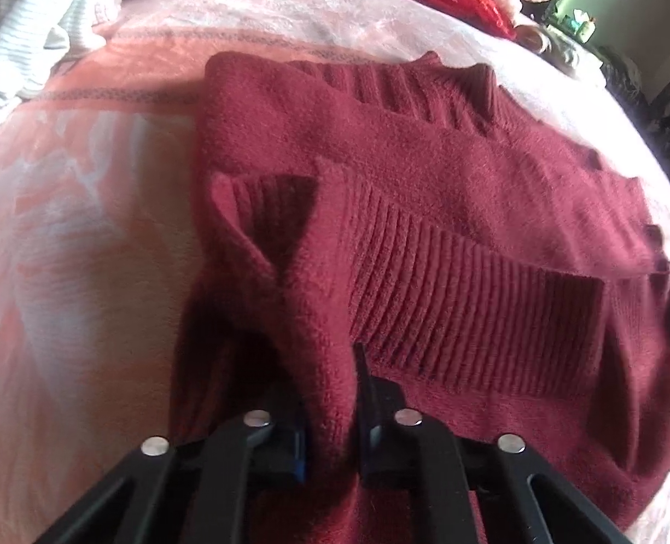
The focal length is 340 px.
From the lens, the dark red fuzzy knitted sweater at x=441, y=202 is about 0.174 metres away.
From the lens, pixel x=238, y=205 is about 0.129 metres away.
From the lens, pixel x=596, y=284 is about 0.144 metres away.
